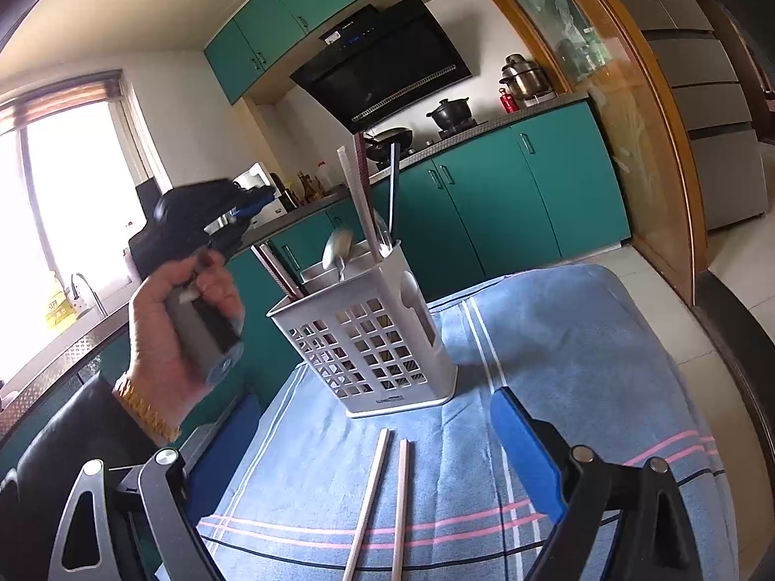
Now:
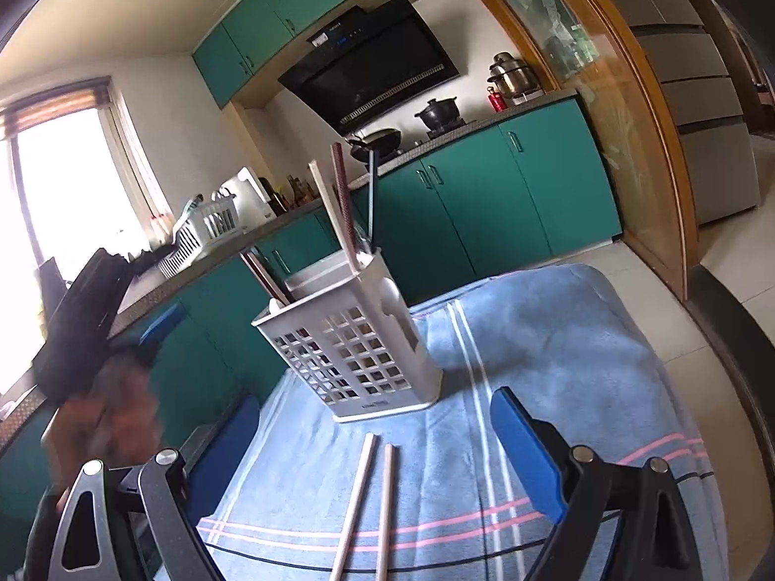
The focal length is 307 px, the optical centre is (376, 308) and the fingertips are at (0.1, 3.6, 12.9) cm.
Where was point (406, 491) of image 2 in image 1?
[422, 487]
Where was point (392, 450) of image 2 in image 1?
[407, 446]
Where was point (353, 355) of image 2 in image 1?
[371, 348]
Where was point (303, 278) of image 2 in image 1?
[319, 270]
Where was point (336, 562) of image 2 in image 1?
[349, 560]
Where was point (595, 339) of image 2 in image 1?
[611, 337]
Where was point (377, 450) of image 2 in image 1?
[391, 446]
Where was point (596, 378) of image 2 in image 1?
[613, 374]
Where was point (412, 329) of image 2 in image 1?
[430, 324]
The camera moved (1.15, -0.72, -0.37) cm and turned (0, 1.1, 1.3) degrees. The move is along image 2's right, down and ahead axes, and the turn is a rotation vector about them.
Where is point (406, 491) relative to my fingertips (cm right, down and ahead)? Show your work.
Match in image 1: (422, 487)
Lens distortion: too large to triangulate
Depth by eye ≈ 22.1 cm
Right of the camera ≈ 2.5 cm
Down from the camera ≈ 15.2 cm
From the fingertips = (right, down, depth) − fingertips = (2.5, 15.2, 22.1) − (0.1, 3.6, 12.9) = (2.4, 11.6, 9.2) cm
Between the fingers? no
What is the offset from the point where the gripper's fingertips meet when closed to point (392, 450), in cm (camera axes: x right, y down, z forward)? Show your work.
Match in image 1: (407, 446)
Lens distortion: too large to triangulate
Depth by eye ≈ 27.0 cm
Right of the camera ≈ 1.5 cm
Down from the camera ≈ 13.5 cm
From the fingertips = (right, down, depth) − fingertips = (1.5, 13.5, 27.0) − (0.1, 3.6, 12.9) = (1.4, 9.9, 14.1) cm
Between the fingers? no
